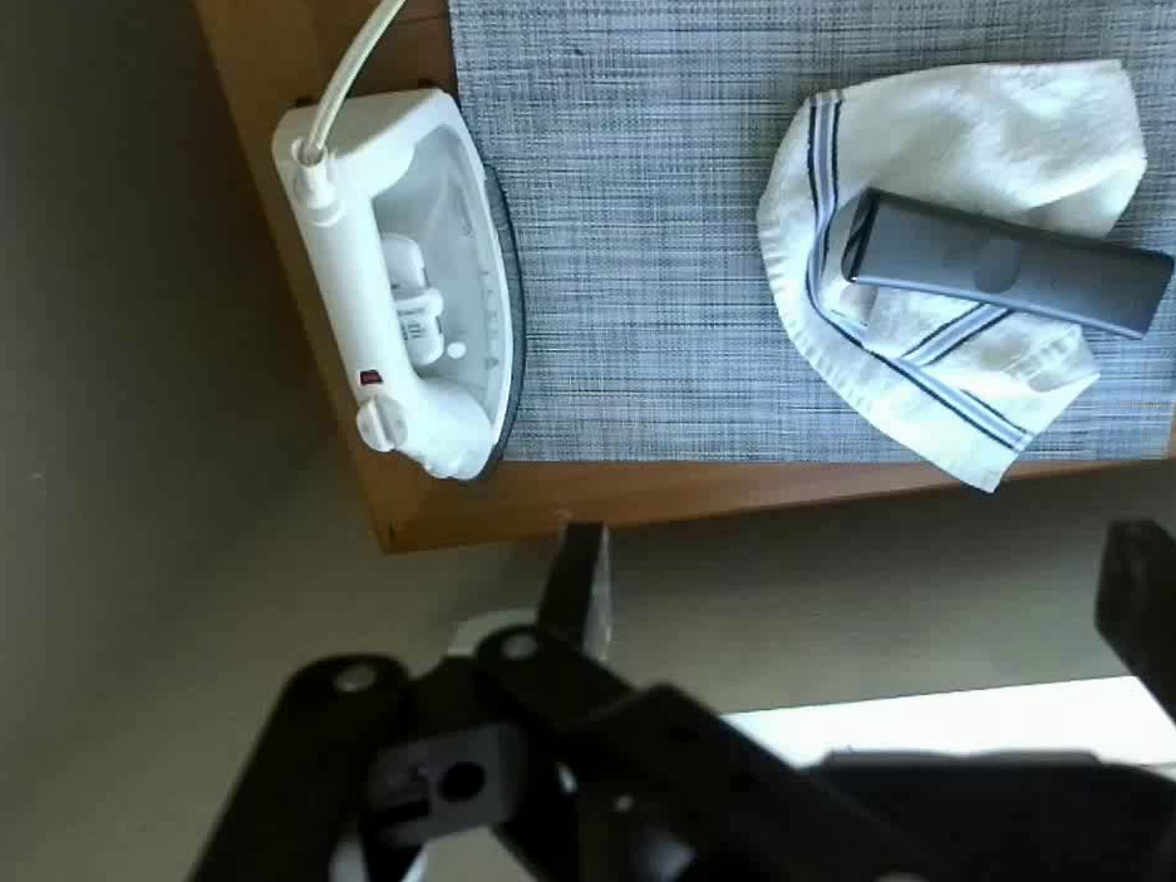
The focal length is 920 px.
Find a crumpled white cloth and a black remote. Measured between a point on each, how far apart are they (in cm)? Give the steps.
Crumpled white cloth: pixel (969, 123), depth ~ 50.3 cm
Black remote: pixel (1005, 265), depth ~ 51.3 cm
Gap in the image plane ~ 7.9 cm
Depth gap = 51.3 - 50.3 = 1.0 cm
Straight-line distance = sqrt(gap in the image plane**2 + depth gap**2) = sqrt(7.9**2 + 1.0**2) = 8.0 cm
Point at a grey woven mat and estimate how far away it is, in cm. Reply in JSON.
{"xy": [641, 230], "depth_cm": 56.4}
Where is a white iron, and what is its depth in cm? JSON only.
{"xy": [348, 281], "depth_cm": 45.8}
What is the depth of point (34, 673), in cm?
65.7
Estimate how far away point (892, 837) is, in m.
0.075
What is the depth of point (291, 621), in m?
0.757
